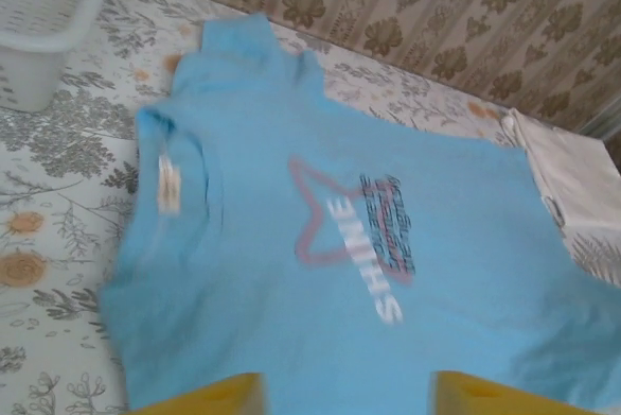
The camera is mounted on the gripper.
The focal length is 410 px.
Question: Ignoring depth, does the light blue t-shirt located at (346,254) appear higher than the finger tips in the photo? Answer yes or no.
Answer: Yes.

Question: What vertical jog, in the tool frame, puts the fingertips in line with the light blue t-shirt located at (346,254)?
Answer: 0.129 m down.

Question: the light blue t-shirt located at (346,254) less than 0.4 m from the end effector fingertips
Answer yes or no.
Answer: Yes.

